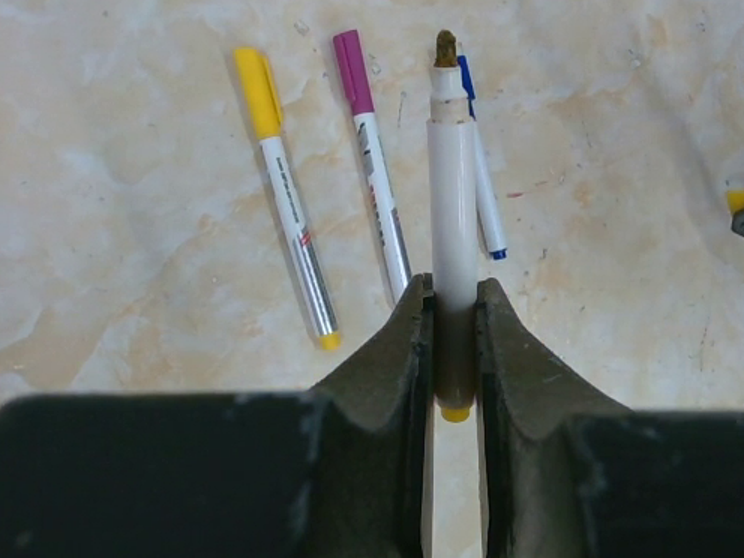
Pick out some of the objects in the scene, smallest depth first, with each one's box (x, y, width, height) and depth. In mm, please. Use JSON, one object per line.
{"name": "yellow marker", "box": [232, 48, 108, 302], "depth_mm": 260}
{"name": "purple marker", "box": [333, 30, 78, 273], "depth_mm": 275}
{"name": "blue marker", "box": [458, 54, 49, 207], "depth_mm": 296}

